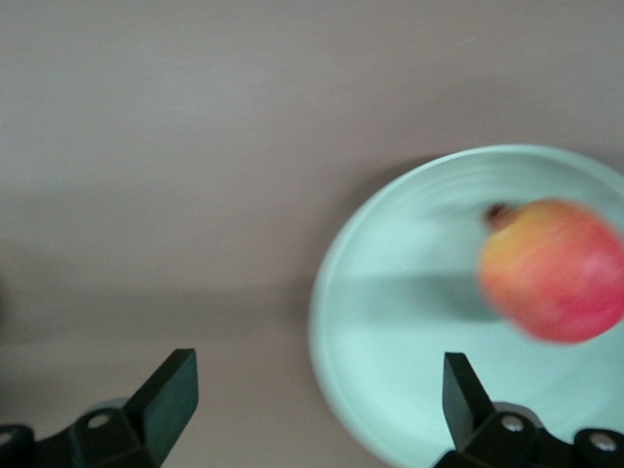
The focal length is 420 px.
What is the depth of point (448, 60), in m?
0.261
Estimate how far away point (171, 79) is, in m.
0.271
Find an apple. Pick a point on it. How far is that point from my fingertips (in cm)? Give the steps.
Where the fingertips would meet: pixel (324, 361), depth ≈ 16.4 cm
Apple: pixel (556, 270), depth ≈ 20.8 cm
Forward = object depth − fingertip depth = 20.8 − 16.4 = 4.4 cm
Right of the fingertips ≈ 11.2 cm
Down from the fingertips ≈ -2.9 cm
Distance = √(forward² + right² + down²) = √(4.4² + 11.2² + (-2.9)²) = 12.4 cm
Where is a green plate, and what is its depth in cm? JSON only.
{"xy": [381, 371], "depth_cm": 28.1}
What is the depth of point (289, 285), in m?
0.290
